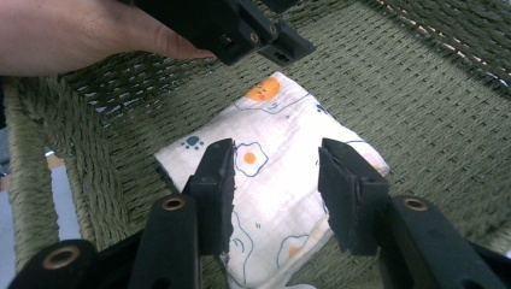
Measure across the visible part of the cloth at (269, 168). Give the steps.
Real size ≈ 13.9 cm
Edge pixels: (228, 107), (321, 244)
Apparent size = √((321 - 228)² + (244 - 107)²) = 166 px
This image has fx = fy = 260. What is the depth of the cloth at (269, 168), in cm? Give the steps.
Depth = focal length · real size / apparent size = 260 · 13.9 / 166 = 21.8 cm
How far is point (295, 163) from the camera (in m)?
0.21
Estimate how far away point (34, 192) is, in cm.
11.5
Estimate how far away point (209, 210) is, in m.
0.07
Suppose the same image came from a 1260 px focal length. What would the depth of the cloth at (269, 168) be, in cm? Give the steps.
Depth = focal length · real size / apparent size = 1260 · 13.9 / 166 = 105.5 cm
